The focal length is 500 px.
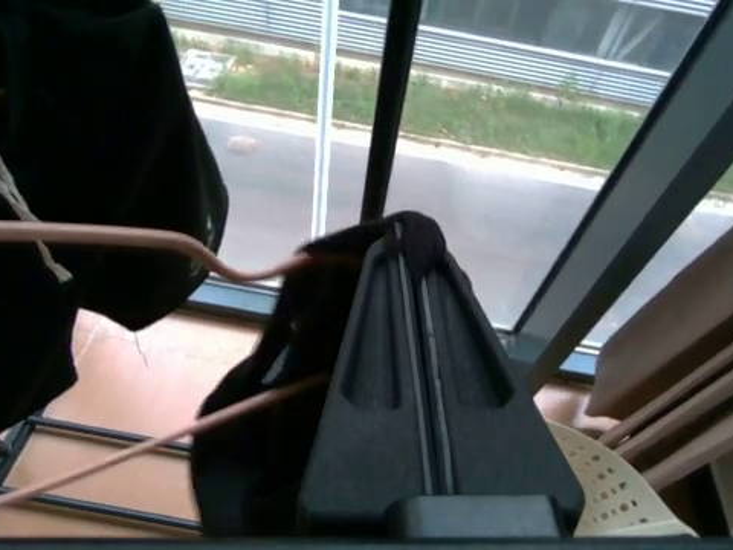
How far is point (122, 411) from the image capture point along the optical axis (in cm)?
118.9

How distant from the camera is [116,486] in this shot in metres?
1.087

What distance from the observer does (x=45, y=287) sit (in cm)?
51.9

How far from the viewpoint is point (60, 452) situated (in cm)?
112.7

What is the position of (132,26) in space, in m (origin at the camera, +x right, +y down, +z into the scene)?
(-0.211, -0.224, 0.441)

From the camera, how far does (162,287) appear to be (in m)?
0.667

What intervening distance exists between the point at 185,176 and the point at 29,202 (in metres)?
0.160

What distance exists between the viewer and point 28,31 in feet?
1.270

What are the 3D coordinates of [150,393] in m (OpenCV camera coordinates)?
(-0.538, 0.296, 1.224)

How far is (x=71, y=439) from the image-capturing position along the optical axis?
1148 millimetres

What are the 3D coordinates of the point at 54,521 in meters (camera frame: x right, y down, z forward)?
(-0.653, 0.516, 1.019)

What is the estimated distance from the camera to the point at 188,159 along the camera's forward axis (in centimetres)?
55.5

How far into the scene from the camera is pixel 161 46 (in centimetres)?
46.6
